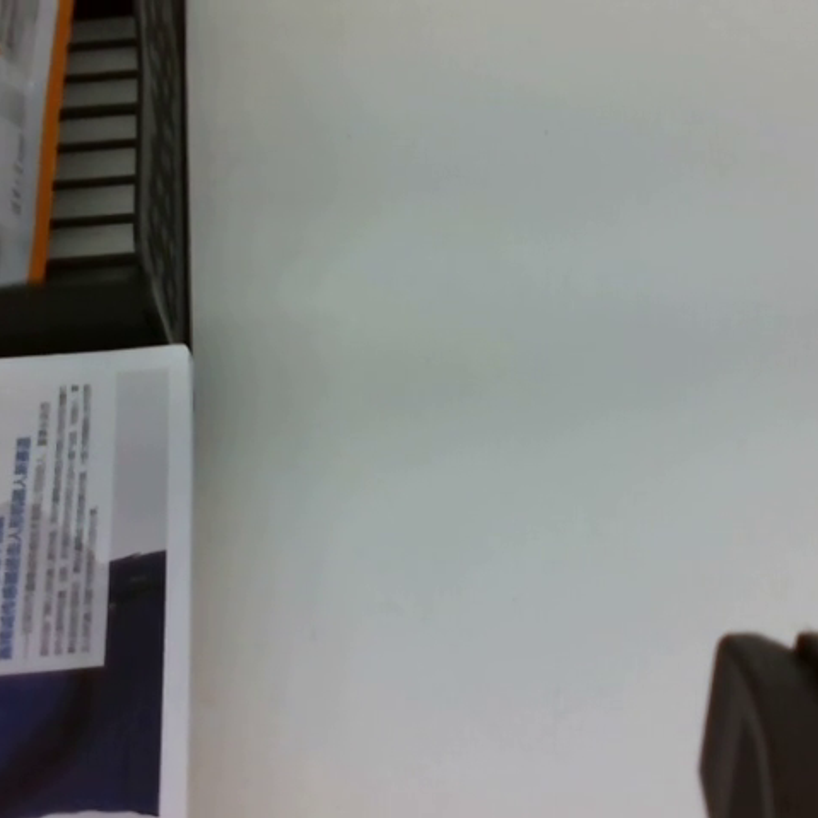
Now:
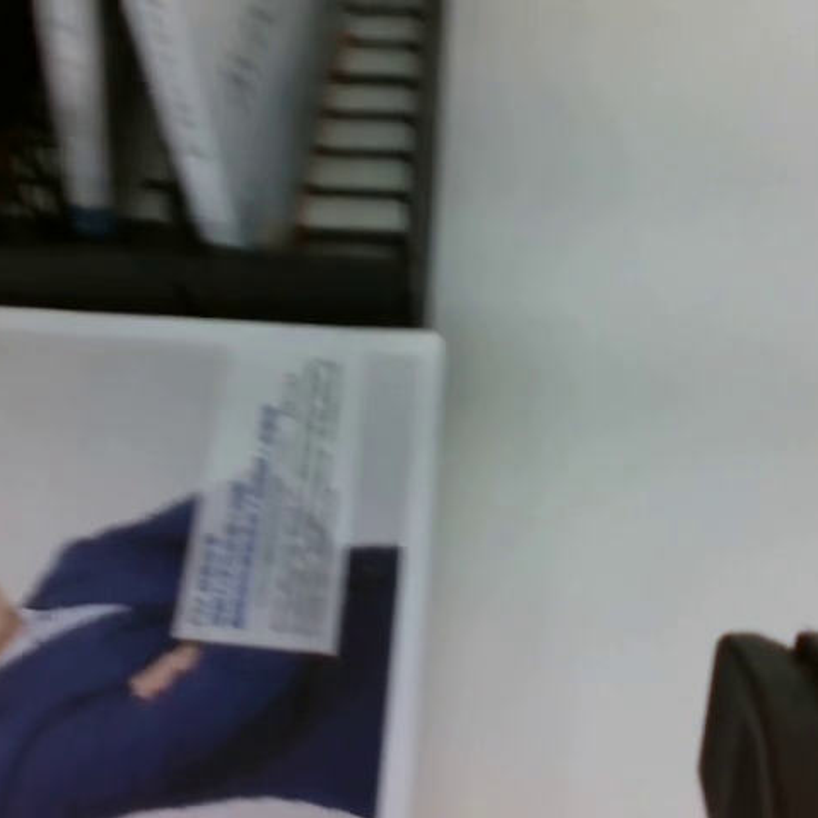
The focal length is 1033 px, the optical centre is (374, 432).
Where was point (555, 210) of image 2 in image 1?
[300, 219]
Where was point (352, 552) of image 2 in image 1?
[116, 565]
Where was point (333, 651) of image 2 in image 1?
[103, 663]
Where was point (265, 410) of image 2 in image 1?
[19, 442]
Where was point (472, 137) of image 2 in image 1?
[213, 158]
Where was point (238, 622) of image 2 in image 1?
[5, 653]
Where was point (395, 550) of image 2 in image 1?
[161, 557]
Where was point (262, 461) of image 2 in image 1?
[18, 493]
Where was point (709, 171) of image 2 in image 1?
[437, 167]
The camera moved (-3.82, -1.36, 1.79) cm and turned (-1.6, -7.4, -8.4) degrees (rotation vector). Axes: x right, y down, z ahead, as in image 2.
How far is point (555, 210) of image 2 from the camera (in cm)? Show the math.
In image 1: (300, 219)
Lens distortion: small
With the camera's turn undone = (300, 219) rotated by (1.6, 7.4, 8.4) degrees = (467, 190)
Shift in x = 467 - 555 = -88 px
Pixels from centre = 467 - 374 = 93 px
Depth = (focal length * move right - pixels from centre * move ahead) / shift = (1033 * (-3.82) - 93 * 1.79) / (-88) = (-3946.06 - 166.47) / (-88) = -4112.53 / (-88) = 46.7 cm
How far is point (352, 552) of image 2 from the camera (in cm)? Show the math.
In image 1: (116, 565)
Lens distortion: small
With the camera's turn undone = (116, 565) rotated by (1.6, 7.4, 8.4) degrees = (240, 505)
Shift in x = 240 - 352 = -112 px
Pixels from centre = 240 - 374 = -134 px
Depth = (focal length * move right - pixels from centre * move ahead) / shift = (1033 * (-3.82) - (-134) * 1.79) / (-112) = (-3946.06 - (-239.86)) / (-112) = -3706.2 / (-112) = 33.1 cm
